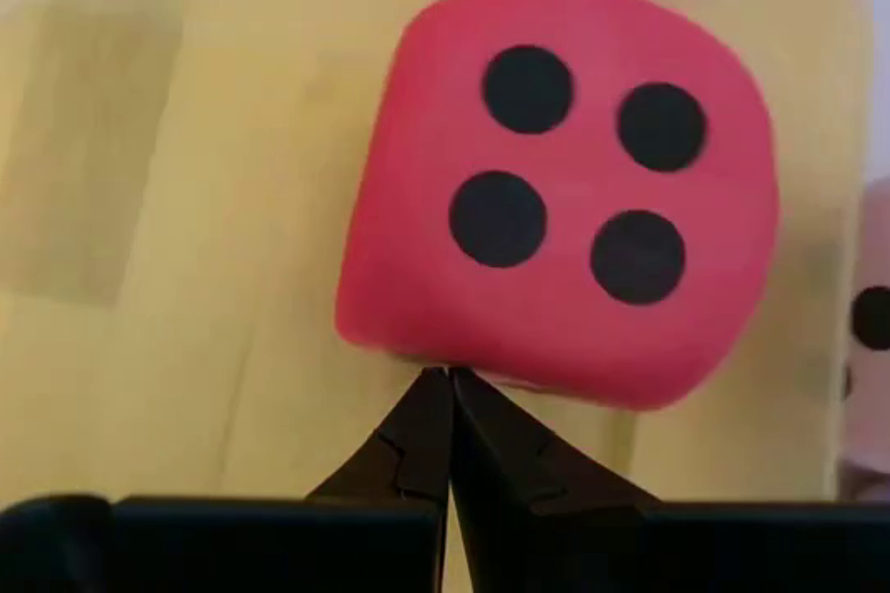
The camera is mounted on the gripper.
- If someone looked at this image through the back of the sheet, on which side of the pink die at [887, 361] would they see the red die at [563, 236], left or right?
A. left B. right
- B. right
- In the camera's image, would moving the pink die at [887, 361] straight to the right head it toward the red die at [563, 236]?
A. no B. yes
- A. no
